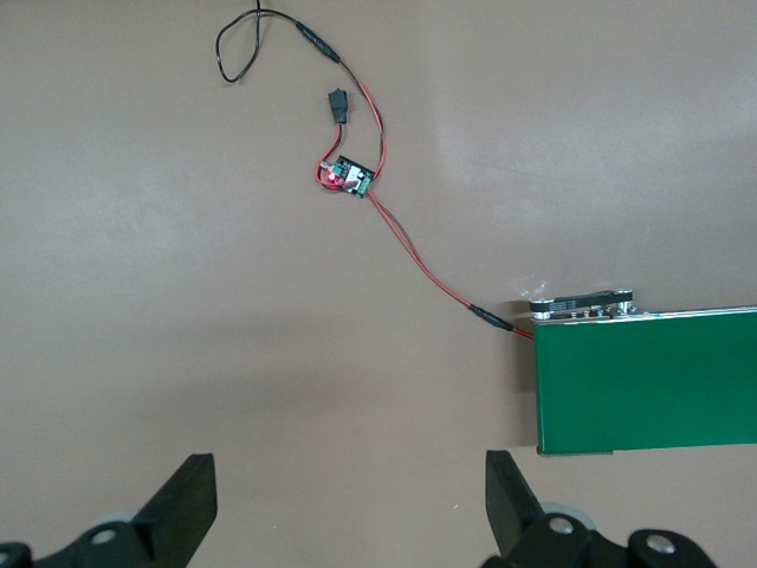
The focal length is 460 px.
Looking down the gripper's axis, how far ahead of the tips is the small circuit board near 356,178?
16.1 inches

